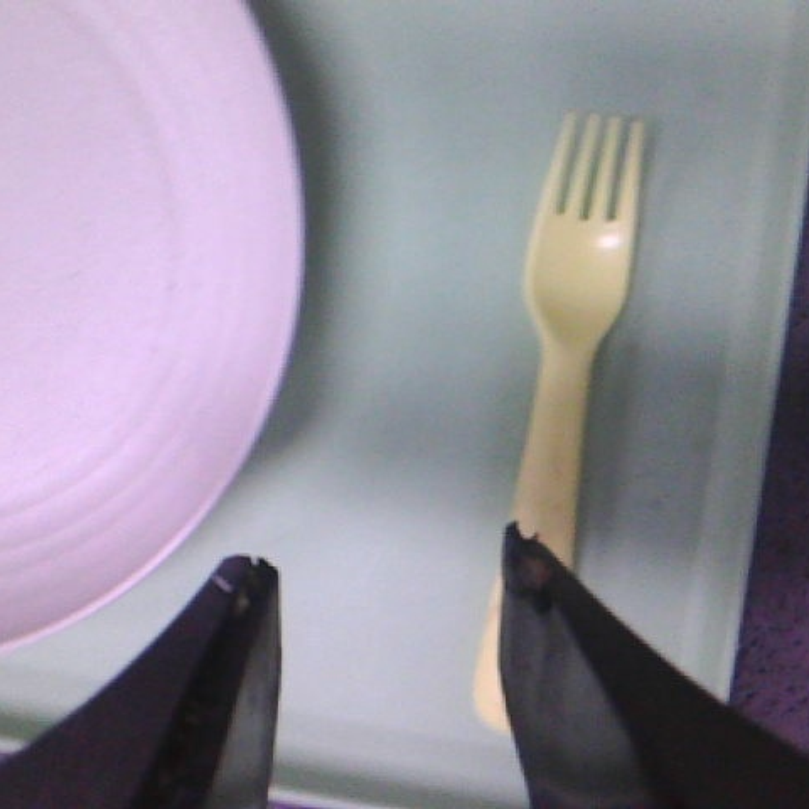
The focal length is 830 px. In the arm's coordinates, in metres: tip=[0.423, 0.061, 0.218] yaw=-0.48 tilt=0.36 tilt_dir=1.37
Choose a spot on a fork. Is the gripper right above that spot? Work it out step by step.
Fork: pixel (578, 265)
Spot straight below the gripper: (427, 499)
Gap right in the image ~ 0.039 m
Gap up in the image ~ 0.059 m
Image right, in the arm's axes = (cos(yaw), sin(yaw)) = (cos(-0.48), sin(-0.48)) = (0.887, -0.462)
Image up, in the arm's axes = (-sin(yaw), cos(yaw)) = (0.462, 0.887)
Move = gap right * image right + gap up * image up = 0.039 * (0.887, -0.462) + 0.059 * (0.462, 0.887) = (0.062, 0.034) m
New position = tip + move = (0.423, 0.061) + (0.062, 0.034) = (0.485, 0.095) m
Length of the move = sqrt(0.062**2 + 0.034**2) = 0.071 m
Lined up (within 0.02 m)? 0.071 >= 0.02, so no
